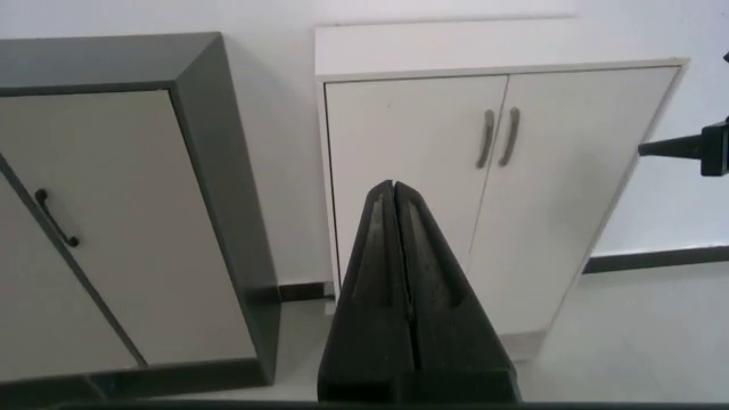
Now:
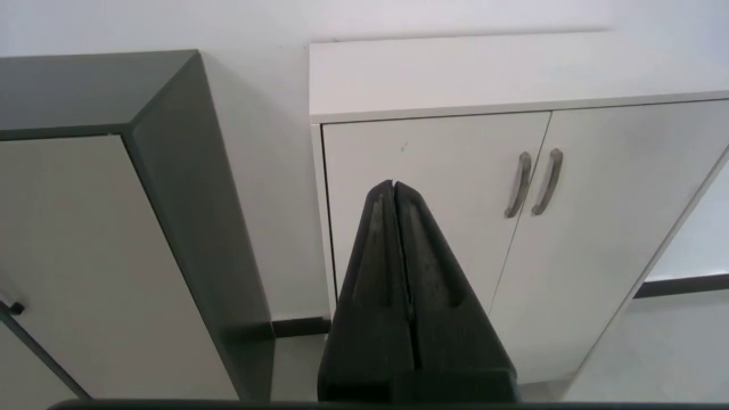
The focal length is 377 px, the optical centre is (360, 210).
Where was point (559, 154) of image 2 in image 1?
[517, 112]
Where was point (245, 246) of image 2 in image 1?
[256, 210]
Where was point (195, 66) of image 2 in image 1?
[218, 45]
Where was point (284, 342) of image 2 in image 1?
[289, 306]
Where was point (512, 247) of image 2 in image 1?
[484, 197]
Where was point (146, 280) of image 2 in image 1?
[179, 219]
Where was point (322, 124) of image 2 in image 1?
[325, 83]
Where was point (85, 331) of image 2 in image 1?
[125, 267]
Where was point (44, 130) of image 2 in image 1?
[111, 85]
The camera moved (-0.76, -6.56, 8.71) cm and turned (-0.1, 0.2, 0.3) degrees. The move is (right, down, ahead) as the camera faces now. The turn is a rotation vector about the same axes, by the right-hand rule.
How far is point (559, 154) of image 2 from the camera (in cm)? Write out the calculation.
Same point in image 1: (517, 112)
Lens distortion: small
With the camera's turn undone = (517, 112) rotated by (0.1, -0.2, -0.3) degrees = (515, 111)
Shift in x = 515 − 559 = -44 px
Pixels from centre = 515 − 360 = 155 px
Depth = (focal length × move right − pixels from centre × move ahead) ÷ shift = (377 × (-0.76) − 155 × 8.71) ÷ (-44) = (-286.52 − 1350.05) ÷ (-44) = -1636.57 ÷ (-44) = 37.2 cm
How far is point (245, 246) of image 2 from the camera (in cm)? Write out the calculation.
Same point in image 1: (256, 210)
Lens distortion: small
With the camera's turn undone = (256, 210) rotated by (0.1, -0.2, -0.3) degrees = (255, 210)
Shift in y = 210 − 246 = -36 px
Pixels from centre = 210 − 210 = 0 px
Depth = (focal length × move down − pixels from centre × move ahead) ÷ shift = (377 × (-6.56) − 0 × 8.71) ÷ (-36) = (-2473.12 − 0) ÷ (-36) = -2473.12 ÷ (-36) = 68.7 cm
